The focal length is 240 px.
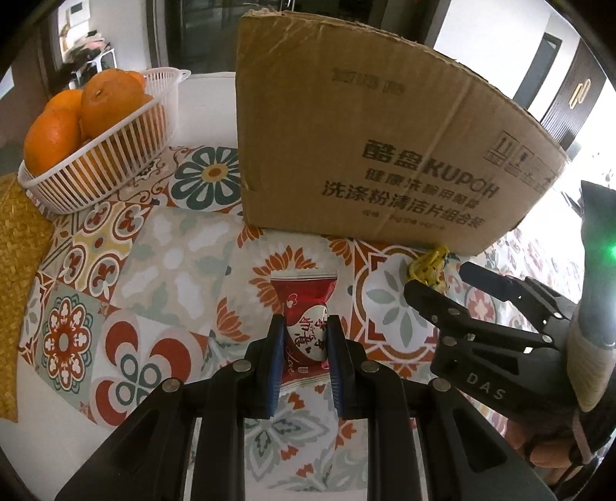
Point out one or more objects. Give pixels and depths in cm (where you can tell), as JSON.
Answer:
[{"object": "red candy packet", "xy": [304, 308], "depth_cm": 11.3}, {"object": "woven straw mat", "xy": [19, 270]}, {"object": "toy", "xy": [429, 268], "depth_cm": 16.5}, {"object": "tall cardboard box", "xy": [366, 135], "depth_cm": 10.3}]

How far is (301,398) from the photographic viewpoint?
132mm

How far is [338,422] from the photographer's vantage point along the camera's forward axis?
127 mm

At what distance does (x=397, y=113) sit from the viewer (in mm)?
89

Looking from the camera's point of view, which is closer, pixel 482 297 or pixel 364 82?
pixel 364 82

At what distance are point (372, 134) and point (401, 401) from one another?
0.373 ft

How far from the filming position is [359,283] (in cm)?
17.3

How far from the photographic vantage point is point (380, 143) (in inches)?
4.17

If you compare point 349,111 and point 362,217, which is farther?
point 362,217

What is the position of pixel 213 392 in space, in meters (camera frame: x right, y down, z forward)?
(-0.029, 0.042, 0.063)

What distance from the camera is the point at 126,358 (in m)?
0.123

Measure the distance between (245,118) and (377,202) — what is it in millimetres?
96

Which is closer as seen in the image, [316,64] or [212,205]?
[316,64]

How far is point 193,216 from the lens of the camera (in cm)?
18.4

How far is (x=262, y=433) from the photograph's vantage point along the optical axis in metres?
0.118

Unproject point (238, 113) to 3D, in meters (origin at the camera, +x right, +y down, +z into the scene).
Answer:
(-0.033, -0.073, 0.096)

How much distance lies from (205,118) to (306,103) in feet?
0.833

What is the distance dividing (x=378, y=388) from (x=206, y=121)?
33.9 centimetres
